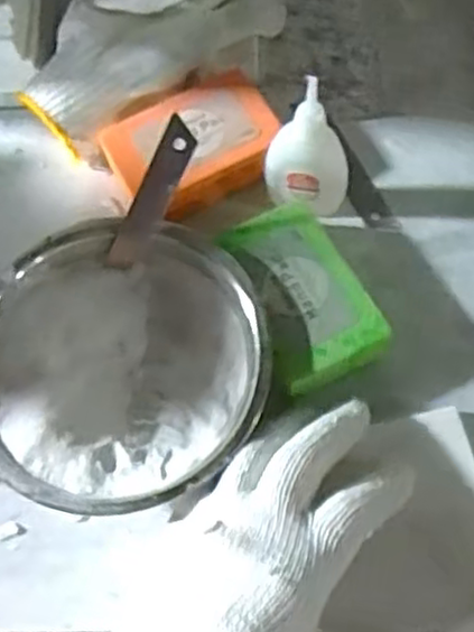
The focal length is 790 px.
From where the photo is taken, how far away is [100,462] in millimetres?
375

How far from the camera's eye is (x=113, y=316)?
1.337ft

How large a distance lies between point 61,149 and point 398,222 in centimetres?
20.6

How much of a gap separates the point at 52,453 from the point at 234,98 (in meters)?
0.22

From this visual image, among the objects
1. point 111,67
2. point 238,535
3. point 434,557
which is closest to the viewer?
point 238,535

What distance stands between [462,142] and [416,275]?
91 mm

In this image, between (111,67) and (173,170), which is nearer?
(173,170)

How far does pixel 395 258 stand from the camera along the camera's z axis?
1.456 feet

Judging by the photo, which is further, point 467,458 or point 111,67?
point 111,67

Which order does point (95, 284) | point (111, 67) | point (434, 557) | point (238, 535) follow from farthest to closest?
point (111, 67) → point (95, 284) → point (434, 557) → point (238, 535)

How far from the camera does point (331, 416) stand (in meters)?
0.38

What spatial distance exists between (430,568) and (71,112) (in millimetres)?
310

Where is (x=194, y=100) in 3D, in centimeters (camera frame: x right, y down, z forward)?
(-2.4, -12.4, 45.6)

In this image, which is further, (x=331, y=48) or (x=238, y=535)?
(x=331, y=48)

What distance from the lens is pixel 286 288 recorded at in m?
0.41

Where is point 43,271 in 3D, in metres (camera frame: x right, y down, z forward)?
(-0.101, -0.023, 0.413)

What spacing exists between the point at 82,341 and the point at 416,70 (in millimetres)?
284

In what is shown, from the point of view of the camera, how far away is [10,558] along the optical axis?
39.6 cm

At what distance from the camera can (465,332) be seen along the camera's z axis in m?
0.43

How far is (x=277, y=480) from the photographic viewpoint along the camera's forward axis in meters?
0.35

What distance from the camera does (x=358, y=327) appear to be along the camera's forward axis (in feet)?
1.30

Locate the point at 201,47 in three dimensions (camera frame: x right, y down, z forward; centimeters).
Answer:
(-2.1, -16.0, 47.3)

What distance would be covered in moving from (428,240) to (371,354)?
8.8cm
